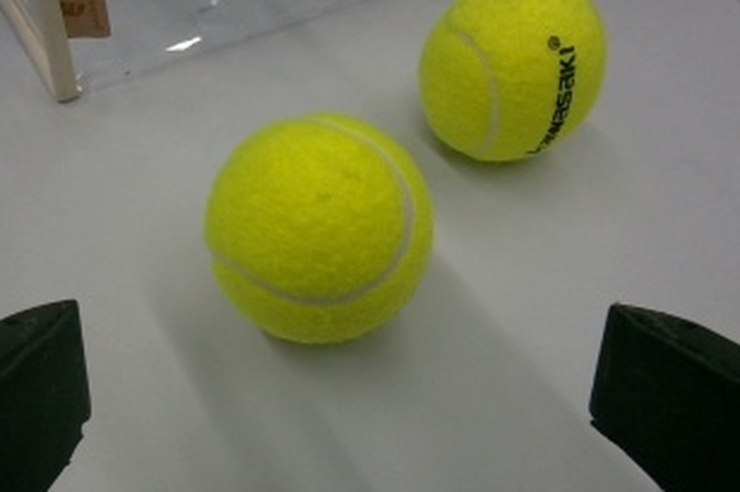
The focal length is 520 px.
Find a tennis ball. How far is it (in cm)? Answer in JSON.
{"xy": [318, 219], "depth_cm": 12.3}
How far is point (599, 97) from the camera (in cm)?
24.3
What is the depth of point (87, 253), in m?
0.191
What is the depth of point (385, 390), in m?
0.164
